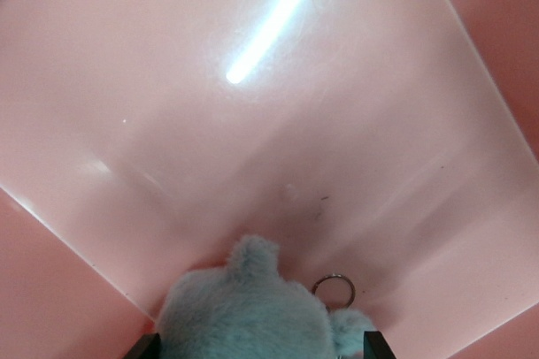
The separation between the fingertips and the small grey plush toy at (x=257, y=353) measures 1.1 inches.
